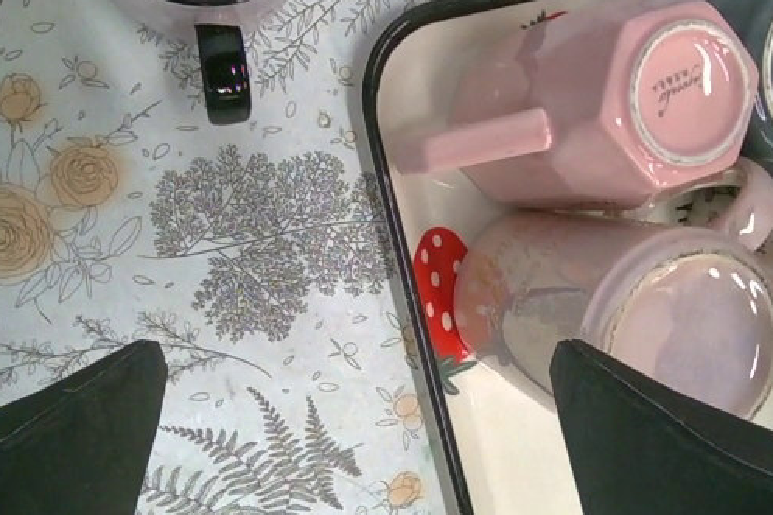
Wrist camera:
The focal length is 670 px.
(1) Is the pink faceted mug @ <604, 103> too wide to fit in a gripper that opens to 5 cm? Return JSON.
Solution: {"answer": true}
(2) What depth direction, closer to the camera or farther from it, takes the pink faceted mug to the tray @ <498, 433>? Return JSON.
Solution: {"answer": "farther"}
(3) If someone slid the tray @ <498, 433> over to the pink faceted mug, would it travel up or down in the frame? Return JSON.
Solution: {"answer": "up"}
